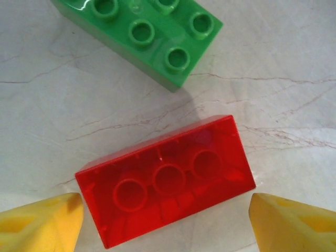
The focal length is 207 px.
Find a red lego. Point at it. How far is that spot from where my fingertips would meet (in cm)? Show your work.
Where the fingertips would meet: pixel (166, 204), depth ≈ 9.3 cm
Red lego: pixel (165, 181), depth ≈ 8.1 cm
Forward = object depth − fingertip depth = 8.1 − 9.3 = -1.2 cm
Right of the fingertips ≈ -0.1 cm
Down from the fingertips ≈ -1.4 cm
Distance = √(forward² + right² + down²) = √((-1.2)² + (-0.1)² + (-1.4)²) = 1.8 cm
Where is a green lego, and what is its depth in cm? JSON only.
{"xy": [152, 36], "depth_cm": 7.4}
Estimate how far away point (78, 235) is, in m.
0.099
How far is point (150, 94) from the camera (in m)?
0.099
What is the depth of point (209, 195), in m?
0.084
